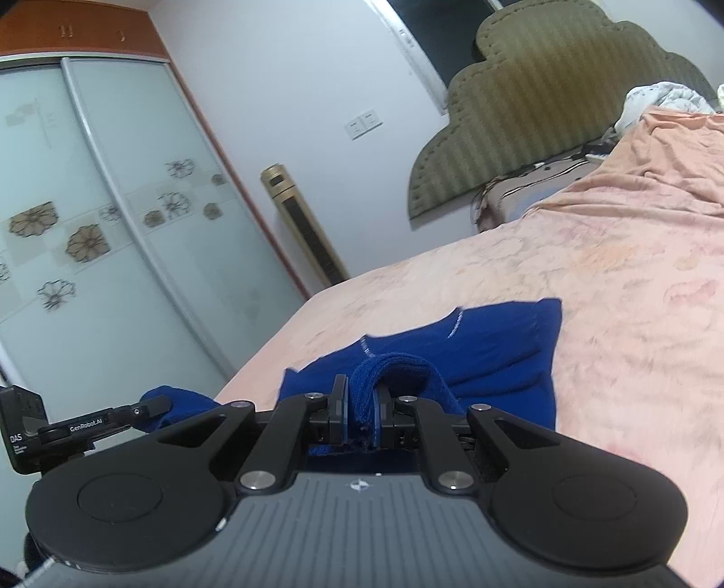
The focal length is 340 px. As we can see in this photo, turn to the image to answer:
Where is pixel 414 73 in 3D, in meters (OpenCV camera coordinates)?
(0.268, -1.097, 1.340)

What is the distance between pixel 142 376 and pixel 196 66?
175.0 centimetres

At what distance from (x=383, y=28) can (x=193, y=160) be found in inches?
46.20

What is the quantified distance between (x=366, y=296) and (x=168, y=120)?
4.819 feet

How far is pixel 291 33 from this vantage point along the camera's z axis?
132.9cm

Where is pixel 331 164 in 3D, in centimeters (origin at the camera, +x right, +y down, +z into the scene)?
(-13.9, -69.9, 162.1)

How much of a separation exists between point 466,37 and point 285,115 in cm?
103.1

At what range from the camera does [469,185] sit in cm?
147.9

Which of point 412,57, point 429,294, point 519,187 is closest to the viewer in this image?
point 429,294

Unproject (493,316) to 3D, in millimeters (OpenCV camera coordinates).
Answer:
(197, 21, 465)

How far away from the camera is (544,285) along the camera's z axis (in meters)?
0.463

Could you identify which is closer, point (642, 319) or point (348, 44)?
point (642, 319)

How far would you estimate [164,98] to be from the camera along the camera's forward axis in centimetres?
137.0

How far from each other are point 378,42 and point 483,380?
5.432 ft

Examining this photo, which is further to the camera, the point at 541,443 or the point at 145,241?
the point at 145,241

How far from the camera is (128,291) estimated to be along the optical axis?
0.996 m

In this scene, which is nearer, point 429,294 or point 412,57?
point 429,294

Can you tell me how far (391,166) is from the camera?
1563 millimetres

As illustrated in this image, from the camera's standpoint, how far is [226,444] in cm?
6.7

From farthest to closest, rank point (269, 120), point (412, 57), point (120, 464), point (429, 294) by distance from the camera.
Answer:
1. point (269, 120)
2. point (412, 57)
3. point (429, 294)
4. point (120, 464)

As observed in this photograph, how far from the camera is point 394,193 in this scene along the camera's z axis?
1.616 m

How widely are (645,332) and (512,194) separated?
985mm

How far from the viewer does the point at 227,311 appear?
137.4 centimetres
